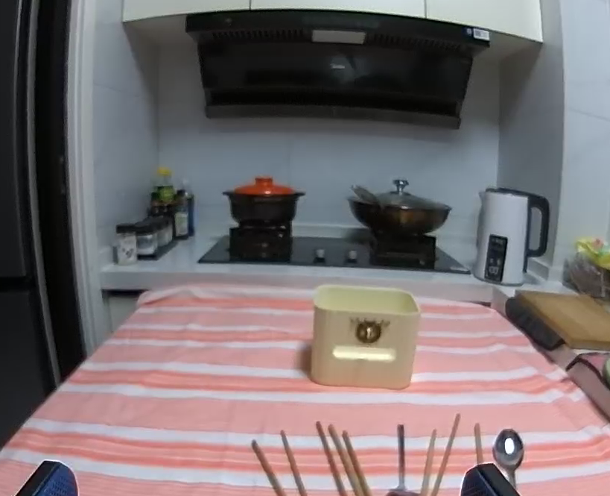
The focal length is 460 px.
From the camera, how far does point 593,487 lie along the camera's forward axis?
0.43 metres

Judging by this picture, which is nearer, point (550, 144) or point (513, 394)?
point (513, 394)

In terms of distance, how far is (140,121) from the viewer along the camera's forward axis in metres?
1.44

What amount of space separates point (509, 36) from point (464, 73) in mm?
225

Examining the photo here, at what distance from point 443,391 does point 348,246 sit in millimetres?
855

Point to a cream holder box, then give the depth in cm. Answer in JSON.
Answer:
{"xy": [366, 336], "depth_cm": 67.6}

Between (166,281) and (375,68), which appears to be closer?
(166,281)

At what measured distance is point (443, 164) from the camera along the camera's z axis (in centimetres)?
167.0

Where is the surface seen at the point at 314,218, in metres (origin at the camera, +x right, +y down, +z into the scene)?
(0.037, -0.109, 1.719)

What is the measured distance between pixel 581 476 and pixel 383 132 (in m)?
1.39

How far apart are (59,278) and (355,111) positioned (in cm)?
114.4

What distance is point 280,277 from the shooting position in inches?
44.62

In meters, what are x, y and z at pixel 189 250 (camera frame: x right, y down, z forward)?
(-0.359, 0.004, 1.411)

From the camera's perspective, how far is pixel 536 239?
1124 millimetres

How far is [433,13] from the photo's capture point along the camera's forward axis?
1.21 m

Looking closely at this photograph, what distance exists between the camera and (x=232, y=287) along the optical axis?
3.651 feet

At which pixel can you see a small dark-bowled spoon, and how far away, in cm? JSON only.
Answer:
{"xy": [401, 476], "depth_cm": 47.3}

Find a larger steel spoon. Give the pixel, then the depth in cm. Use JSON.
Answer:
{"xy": [507, 450], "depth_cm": 50.1}

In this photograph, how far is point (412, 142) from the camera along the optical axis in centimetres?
166.1

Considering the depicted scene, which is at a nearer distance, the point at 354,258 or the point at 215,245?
the point at 354,258
